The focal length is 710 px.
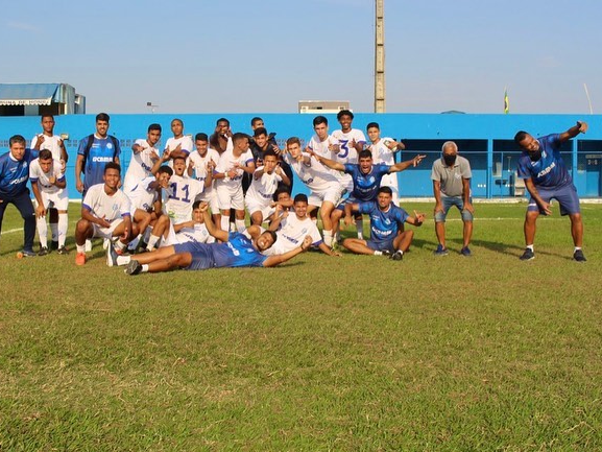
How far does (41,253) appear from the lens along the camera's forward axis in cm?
1079

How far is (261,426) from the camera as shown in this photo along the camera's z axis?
3667mm

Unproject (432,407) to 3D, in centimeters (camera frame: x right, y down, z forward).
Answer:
(73, 101, 393)

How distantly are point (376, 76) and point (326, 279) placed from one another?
24.7 metres

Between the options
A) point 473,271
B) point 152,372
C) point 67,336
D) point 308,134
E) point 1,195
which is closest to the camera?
point 152,372

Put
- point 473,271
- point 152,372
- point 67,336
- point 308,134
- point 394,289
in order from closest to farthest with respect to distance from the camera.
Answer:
point 152,372, point 67,336, point 394,289, point 473,271, point 308,134

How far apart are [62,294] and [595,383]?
5.12 metres

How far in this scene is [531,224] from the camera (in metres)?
10.4

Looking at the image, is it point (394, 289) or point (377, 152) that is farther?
point (377, 152)

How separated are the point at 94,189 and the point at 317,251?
3569mm

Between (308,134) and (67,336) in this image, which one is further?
(308,134)

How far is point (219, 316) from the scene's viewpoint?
6174 mm

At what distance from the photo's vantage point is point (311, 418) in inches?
148

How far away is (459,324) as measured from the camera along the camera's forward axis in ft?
19.5

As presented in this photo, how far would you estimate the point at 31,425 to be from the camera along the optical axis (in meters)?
3.63

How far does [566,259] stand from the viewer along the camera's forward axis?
10.2 metres

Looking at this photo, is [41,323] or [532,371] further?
[41,323]

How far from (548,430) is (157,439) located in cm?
197

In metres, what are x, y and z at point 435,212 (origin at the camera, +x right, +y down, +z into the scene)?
(2.12, -0.21, 11.16)

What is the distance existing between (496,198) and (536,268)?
81.1ft

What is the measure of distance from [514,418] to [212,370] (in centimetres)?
191

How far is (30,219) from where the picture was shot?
35.5 ft

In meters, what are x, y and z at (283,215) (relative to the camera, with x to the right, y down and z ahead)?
(-0.26, -0.15, 10.48)
